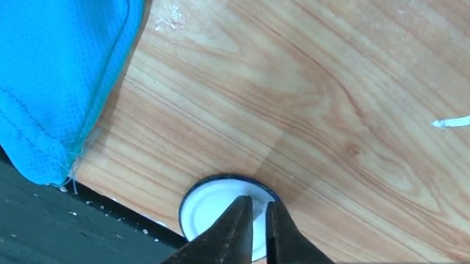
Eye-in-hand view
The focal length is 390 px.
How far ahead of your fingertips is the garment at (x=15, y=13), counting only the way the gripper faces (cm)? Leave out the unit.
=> 3
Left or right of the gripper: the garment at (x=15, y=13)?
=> left
